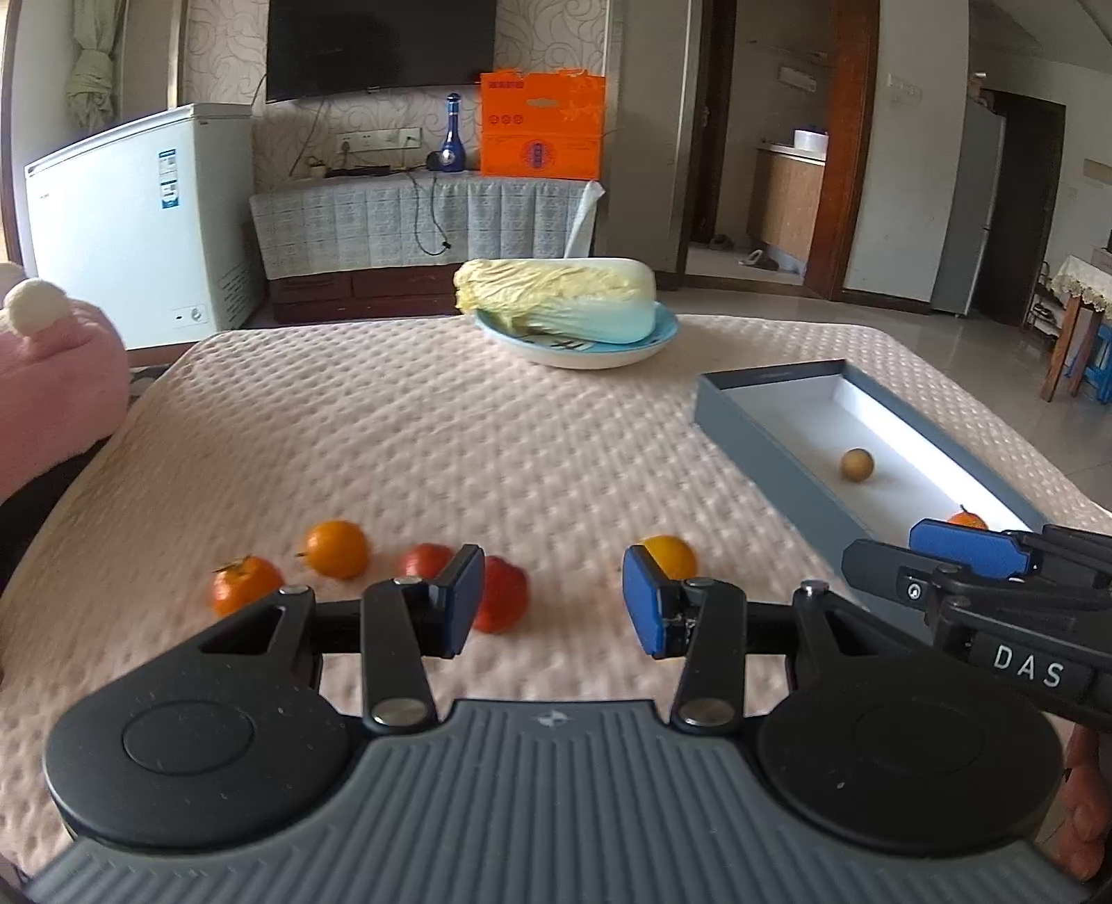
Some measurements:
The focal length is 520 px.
(1) Which way, left or right in the camera view, would the stemmed tangerine at 247,583 need to slide to close the horizontal gap with the cabbage?
Solution: right
(2) If I'm looking into the lens and want the cabbage moved next to the stemmed tangerine at 247,583, do I move it to my right or left?
Solution: right
(3) If a fog effect that thickens with distance were added to this image, which of the cabbage or the stemmed tangerine at 247,583 would look more washed out?
Solution: the cabbage
(4) After mirroring the image top-to-bottom, which would appear higher, the stemmed tangerine at 247,583 or the cabbage?
Solution: the stemmed tangerine
